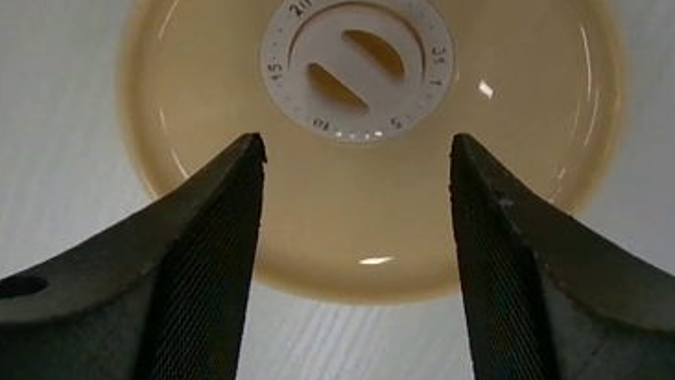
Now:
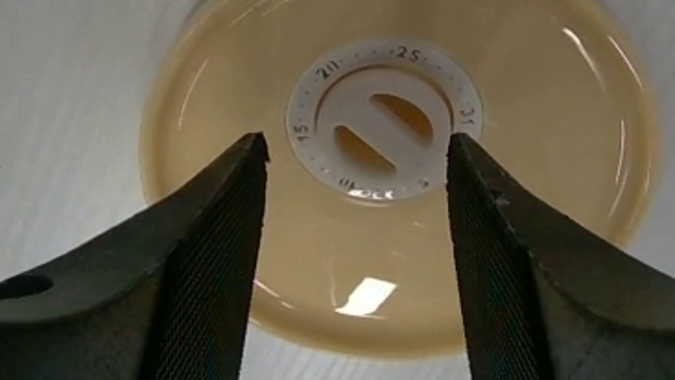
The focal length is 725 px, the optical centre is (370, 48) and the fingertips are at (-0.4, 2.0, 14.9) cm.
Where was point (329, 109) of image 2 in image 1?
[301, 47]
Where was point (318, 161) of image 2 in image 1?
[292, 101]
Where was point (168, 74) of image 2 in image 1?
[141, 13]
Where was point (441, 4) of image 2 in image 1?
out of view
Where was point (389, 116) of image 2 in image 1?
[360, 53]
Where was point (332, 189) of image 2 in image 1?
[306, 130]
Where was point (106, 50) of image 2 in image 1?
out of view
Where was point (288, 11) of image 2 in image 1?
out of view
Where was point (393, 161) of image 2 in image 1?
[366, 100]
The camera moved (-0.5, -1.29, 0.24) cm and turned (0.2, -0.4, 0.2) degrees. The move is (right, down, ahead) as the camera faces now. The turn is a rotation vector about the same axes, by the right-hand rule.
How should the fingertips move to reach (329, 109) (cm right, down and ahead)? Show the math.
Same point in image 1: (301, 47)
Lens distortion: small
With the camera's turn undone = (301, 47) rotated by (-0.2, 0.4, -0.2) degrees = (306, 50)
Disparity in y = 50 − 109 = -59 px
Pixels from centre = 50 − 48 = 2 px
Depth = (focal length × move down − pixels from centre × move ahead) ÷ disparity = (725 × (-1.29) − 2 × 0.24) ÷ (-59) = (-935.25 − 0.48) ÷ (-59) = -935.73 ÷ (-59) = 15.9 cm
Right of the camera = (x − centre x) × depth ÷ focal length = (329 − 370) × 15.9 ÷ 725 = -0.9 cm
Down from the camera = (y − centre y) × depth ÷ focal length = (109 − 48) × 15.9 ÷ 725 = 1.3 cm
From the fingertips = (right, down, depth) − fingertips = (-0.9, 1.3, 15.9) − (-0.4, 2.0, 14.9) = (-0.5, -0.7, 1.0) cm
Would closing now pinch that exact spot? maybe
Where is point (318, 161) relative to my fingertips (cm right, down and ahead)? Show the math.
Same point in image 1: (292, 101)
Lens distortion: small
With the camera's turn undone = (292, 101) rotated by (-0.2, 0.4, -0.2) degrees = (297, 104)
Disparity in y = 104 − 161 = -57 px
Pixels from centre = 104 − 48 = 56 px
Depth = (focal length × move down − pixels from centre × move ahead) ÷ disparity = (725 × (-1.29) − 56 × 0.24) ÷ (-57) = (-935.25 − 13.44) ÷ (-57) = -948.69 ÷ (-57) = 16.6 cm
Right of the camera = (x − centre x) × depth ÷ focal length = (318 − 370) × 16.6 ÷ 725 = -1.2 cm
Down from the camera = (y − centre y) × depth ÷ focal length = (161 − 48) × 16.6 ÷ 725 = 2.6 cm
From the fingertips = (right, down, depth) − fingertips = (-1.2, 2.6, 16.6) − (-0.4, 2.0, 14.9) = (-0.8, 0.6, 1.7) cm
Would closing now pinch that exact spot? maybe
